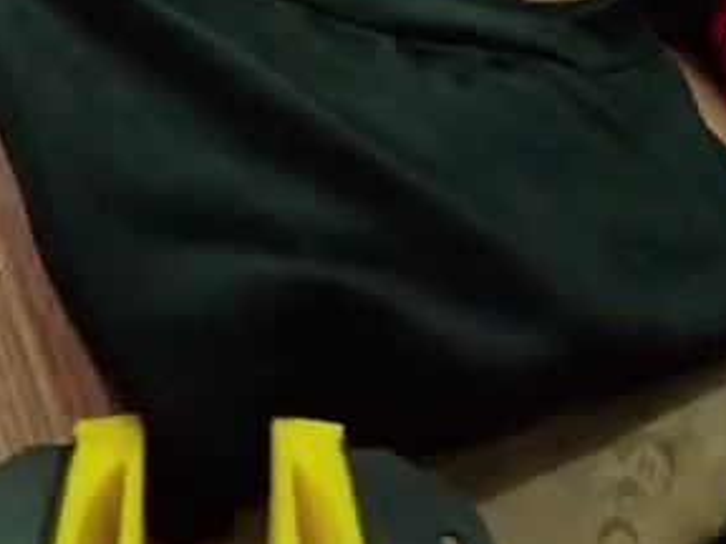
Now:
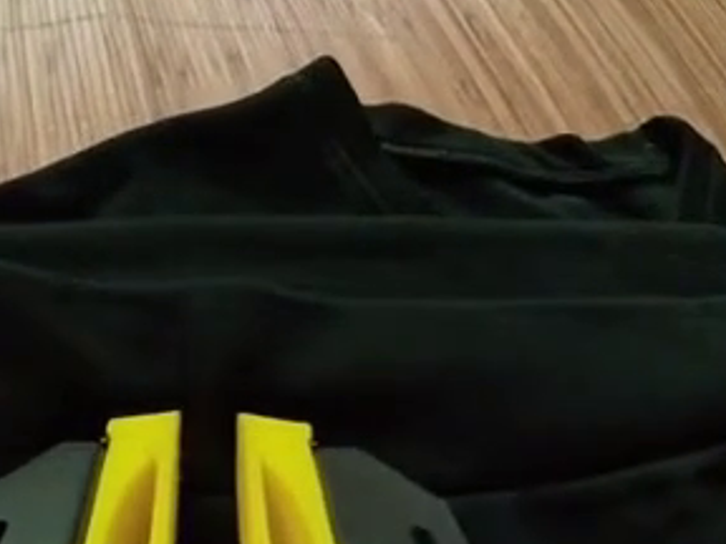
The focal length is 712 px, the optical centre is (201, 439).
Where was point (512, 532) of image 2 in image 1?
[472, 155]
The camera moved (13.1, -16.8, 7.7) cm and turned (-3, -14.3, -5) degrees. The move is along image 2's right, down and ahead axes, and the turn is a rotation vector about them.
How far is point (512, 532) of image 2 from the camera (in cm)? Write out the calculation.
Same point in image 1: (472, 155)
Lens distortion: too large to triangulate
Estimated depth ≈ 19.5 cm
